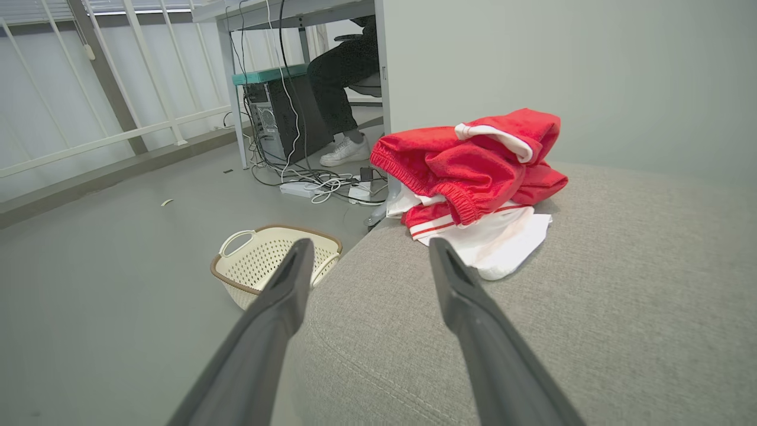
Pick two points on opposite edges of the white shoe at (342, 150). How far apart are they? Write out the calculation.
True span ~ 26.2 cm
Opposite edges: (322, 155), (368, 145)
Span in pixels = sqrt((368 - 322)**2 + (155 - 145)**2) = 47 px
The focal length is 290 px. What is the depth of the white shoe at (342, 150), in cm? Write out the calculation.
Depth = focal length * true span / span in pixels = 290 * 26.2 / 47 = 161.7 cm
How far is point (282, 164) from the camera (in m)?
1.642
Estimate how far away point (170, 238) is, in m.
1.132
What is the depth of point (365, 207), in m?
1.201
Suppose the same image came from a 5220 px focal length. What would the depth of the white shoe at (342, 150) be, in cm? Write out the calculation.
Depth = focal length * true span / span in pixels = 5220 * 26.2 / 47 = 2909.9 cm
